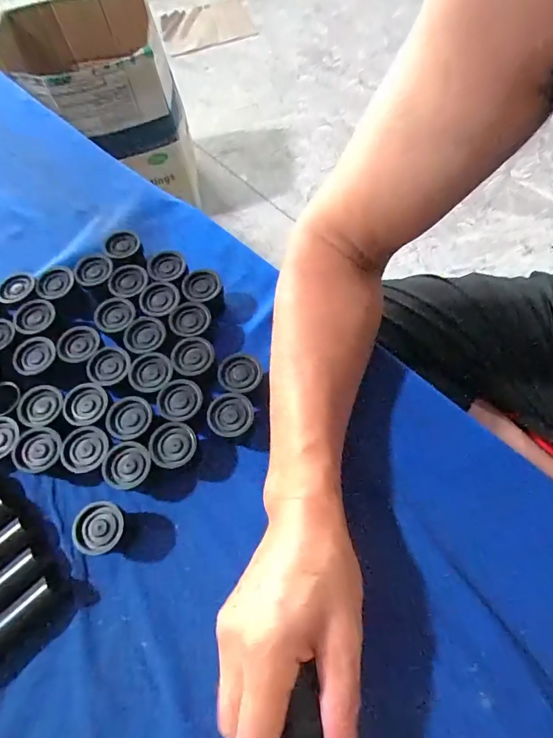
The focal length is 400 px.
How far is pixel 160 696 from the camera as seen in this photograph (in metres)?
0.249

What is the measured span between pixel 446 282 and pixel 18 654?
1.817 ft

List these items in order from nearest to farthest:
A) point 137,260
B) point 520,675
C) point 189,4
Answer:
point 520,675 → point 137,260 → point 189,4

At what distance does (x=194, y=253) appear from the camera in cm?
41.6

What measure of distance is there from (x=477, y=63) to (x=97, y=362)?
307 mm

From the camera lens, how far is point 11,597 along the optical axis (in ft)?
0.868

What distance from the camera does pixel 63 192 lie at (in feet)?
1.545

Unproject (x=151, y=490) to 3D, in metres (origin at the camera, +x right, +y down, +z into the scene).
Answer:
(-0.100, 0.099, 0.312)

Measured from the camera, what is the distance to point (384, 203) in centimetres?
27.6

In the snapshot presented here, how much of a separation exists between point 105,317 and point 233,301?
0.117 metres

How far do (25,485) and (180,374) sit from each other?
148 millimetres

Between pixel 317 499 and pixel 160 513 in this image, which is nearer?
pixel 317 499

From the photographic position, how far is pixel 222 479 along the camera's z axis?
316mm

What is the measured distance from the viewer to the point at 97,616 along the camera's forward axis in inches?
10.62

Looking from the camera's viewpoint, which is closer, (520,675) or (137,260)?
(520,675)

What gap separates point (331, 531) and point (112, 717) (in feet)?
0.633

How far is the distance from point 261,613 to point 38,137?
55.7cm

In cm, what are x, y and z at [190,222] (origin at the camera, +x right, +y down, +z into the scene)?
(-9.2, -15.1, 44.4)

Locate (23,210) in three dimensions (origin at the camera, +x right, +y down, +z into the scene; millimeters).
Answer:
(-275, -168, 456)

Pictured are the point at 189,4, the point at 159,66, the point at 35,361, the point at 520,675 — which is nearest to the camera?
the point at 520,675

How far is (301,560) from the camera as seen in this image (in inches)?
8.49

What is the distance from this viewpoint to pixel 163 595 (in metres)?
0.279

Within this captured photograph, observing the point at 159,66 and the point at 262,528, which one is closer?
the point at 262,528
